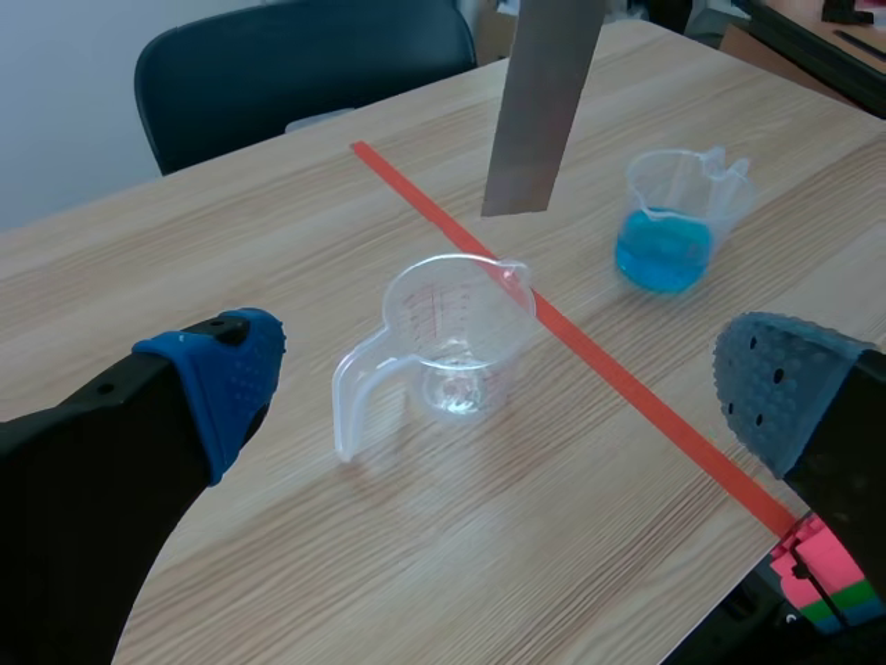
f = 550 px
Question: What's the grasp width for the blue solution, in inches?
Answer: About 2.9 inches

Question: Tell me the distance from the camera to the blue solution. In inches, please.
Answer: About 16.9 inches

